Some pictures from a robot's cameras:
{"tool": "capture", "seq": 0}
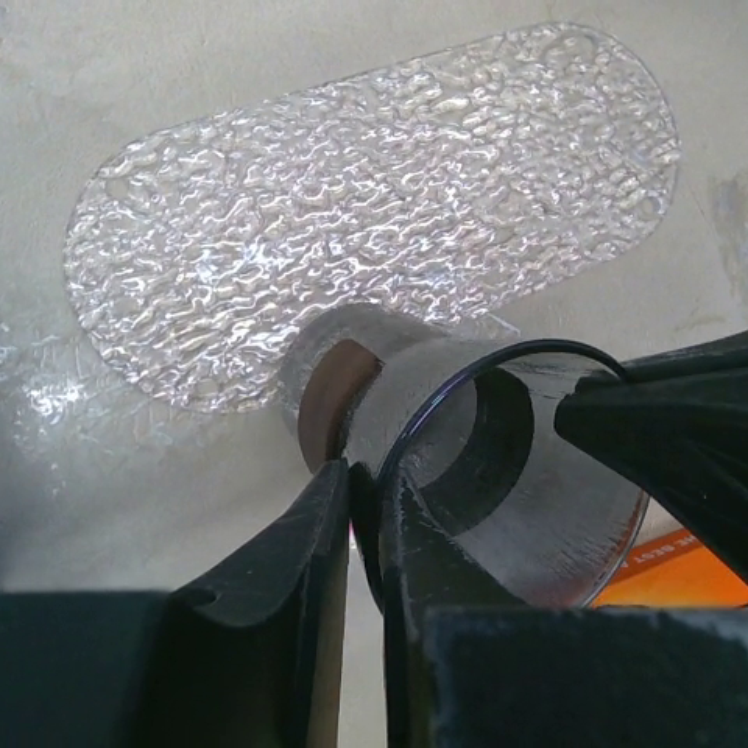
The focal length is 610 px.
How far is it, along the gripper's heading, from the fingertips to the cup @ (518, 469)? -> 27 millimeters
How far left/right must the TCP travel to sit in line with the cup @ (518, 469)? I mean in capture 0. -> Right by 45 millimeters
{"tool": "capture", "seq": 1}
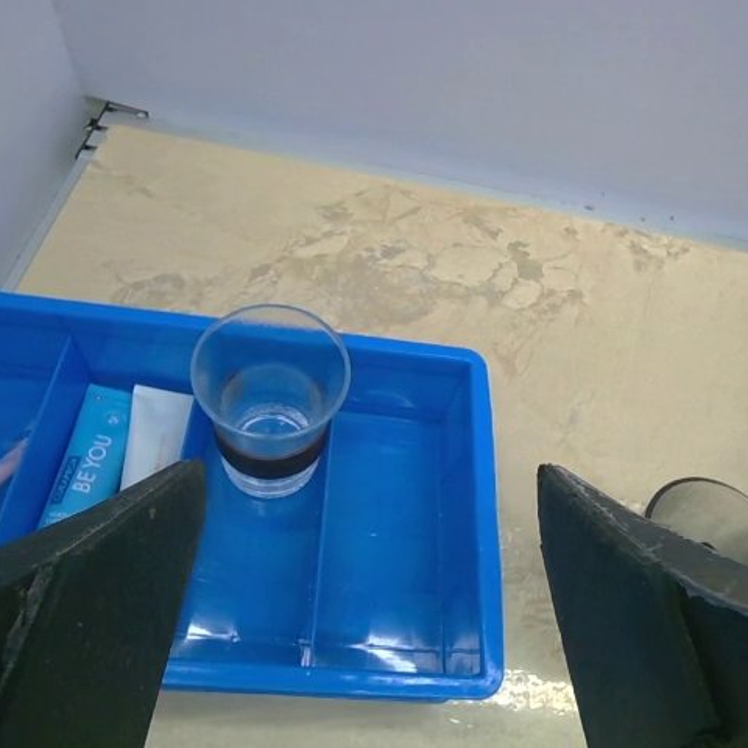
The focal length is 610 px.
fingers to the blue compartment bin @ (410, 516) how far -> 267 millimeters
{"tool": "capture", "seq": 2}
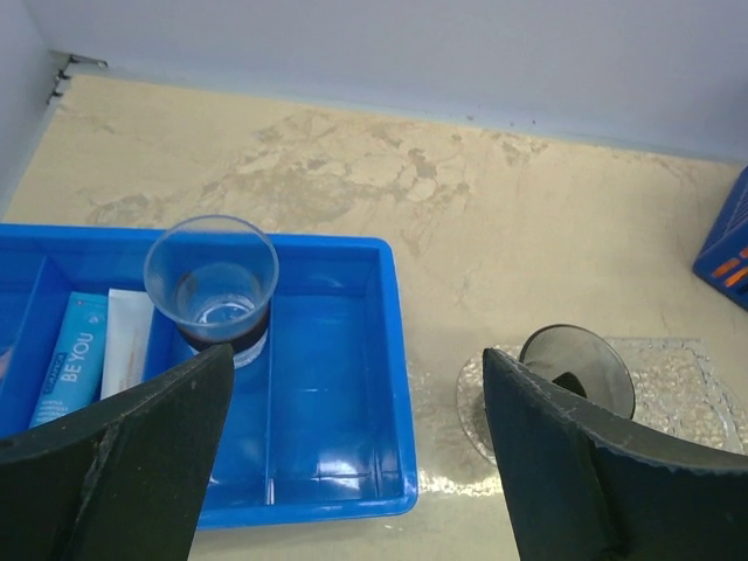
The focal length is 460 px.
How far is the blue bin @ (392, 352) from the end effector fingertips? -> 173 millimeters
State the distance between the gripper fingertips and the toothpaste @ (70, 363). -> 283 millimeters
